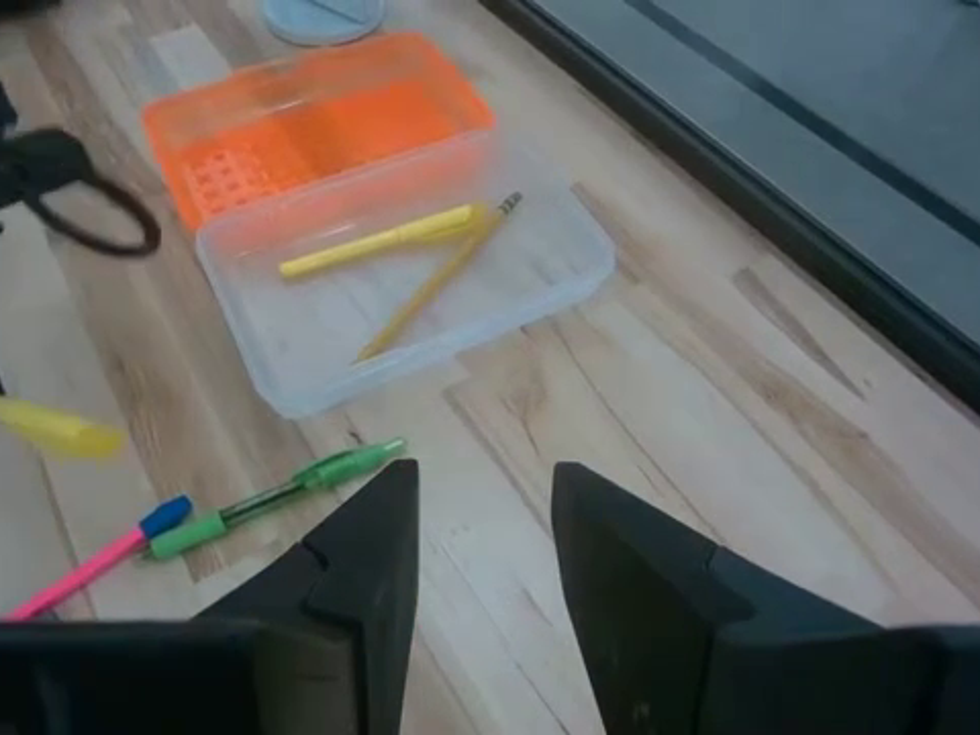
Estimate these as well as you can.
1. Which is nearer the right edge of the frame, the green pen at (352, 462) or the pink pencil at (170, 513)? Format: JSON
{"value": "the green pen"}
2. If someone pokes the right side of the pink pencil at (170, 513) from the camera's perspective, does it slide closer or farther with respect to the yellow pencil at (448, 272)? Format: JSON
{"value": "farther"}
3. Using the usual image convention with the origin at the top-left corner, which has a smaller row index: the pink pencil at (170, 513) or the yellow pencil at (448, 272)? Format: JSON
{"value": "the yellow pencil"}
